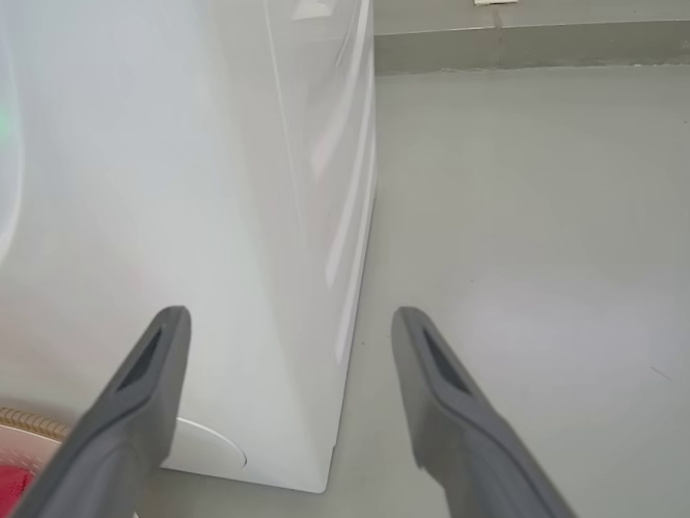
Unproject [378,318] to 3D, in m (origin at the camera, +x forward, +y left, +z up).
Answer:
(0.581, -0.037, -0.068)

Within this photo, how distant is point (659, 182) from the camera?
2.391 feet

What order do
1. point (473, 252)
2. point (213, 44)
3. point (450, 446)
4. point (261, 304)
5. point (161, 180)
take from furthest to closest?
point (473, 252)
point (261, 304)
point (161, 180)
point (213, 44)
point (450, 446)

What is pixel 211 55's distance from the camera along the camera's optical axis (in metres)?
0.161

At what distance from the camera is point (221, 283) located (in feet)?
0.772

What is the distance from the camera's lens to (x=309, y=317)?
31.2 cm

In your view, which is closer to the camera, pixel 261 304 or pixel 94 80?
pixel 94 80

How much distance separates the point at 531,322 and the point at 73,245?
0.480 meters

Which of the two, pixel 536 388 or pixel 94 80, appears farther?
pixel 536 388

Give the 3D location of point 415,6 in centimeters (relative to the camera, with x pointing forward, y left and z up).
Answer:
(105.0, -13.7, 49.9)

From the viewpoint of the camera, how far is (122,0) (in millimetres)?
149

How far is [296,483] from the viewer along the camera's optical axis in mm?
401

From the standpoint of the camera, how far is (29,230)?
0.738 ft

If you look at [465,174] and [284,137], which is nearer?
[284,137]

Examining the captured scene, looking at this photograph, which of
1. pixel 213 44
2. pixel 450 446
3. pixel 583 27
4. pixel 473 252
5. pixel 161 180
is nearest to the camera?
pixel 450 446

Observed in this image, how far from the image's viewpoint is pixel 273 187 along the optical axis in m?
0.221

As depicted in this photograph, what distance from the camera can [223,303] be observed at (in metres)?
0.245

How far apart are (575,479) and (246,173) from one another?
0.406 metres

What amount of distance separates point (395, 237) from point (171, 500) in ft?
1.351

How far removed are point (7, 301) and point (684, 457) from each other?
53.5 centimetres

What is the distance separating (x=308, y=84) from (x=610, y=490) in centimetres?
40.4

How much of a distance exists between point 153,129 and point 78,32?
0.038 metres

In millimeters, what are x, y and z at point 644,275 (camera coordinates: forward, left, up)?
(609, -332, -20)
